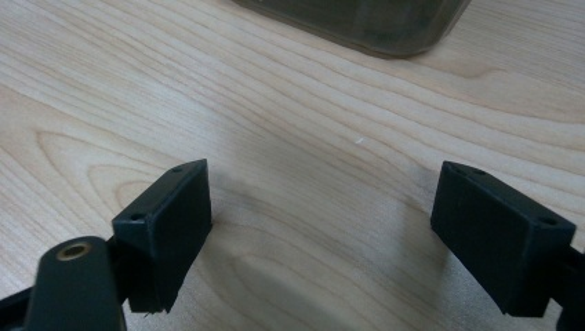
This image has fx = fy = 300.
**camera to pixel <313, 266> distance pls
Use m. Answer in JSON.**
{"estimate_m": 0.095}

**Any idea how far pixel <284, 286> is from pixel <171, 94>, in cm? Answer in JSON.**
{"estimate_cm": 9.3}

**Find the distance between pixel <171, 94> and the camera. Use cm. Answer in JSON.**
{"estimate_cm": 13.0}

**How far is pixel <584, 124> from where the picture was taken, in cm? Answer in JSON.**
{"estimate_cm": 12.0}

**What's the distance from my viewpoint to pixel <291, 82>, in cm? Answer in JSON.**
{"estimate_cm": 13.3}

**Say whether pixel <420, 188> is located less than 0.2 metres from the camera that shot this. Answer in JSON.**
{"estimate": true}

